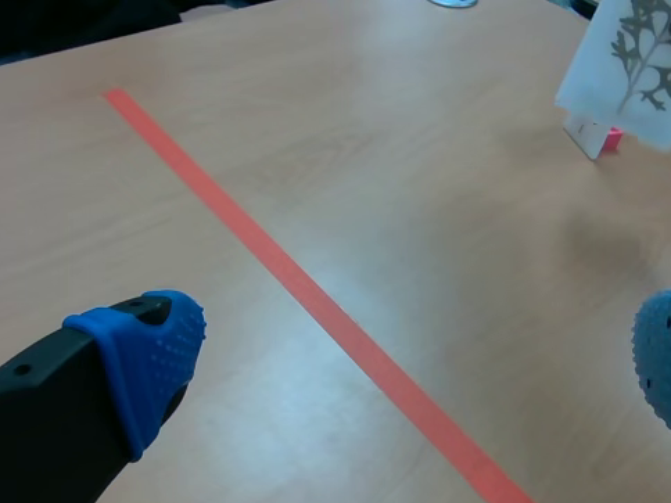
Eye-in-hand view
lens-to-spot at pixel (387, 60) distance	55.6 centimeters
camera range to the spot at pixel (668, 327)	9.6 centimeters
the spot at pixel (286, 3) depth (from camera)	63.4 centimeters
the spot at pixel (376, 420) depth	30.5 centimeters
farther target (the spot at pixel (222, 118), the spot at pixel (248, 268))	the spot at pixel (222, 118)
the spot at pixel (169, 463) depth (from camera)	28.5 centimeters
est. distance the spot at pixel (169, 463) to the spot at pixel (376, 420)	11.3 centimeters
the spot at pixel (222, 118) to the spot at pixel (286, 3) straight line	22.8 centimeters
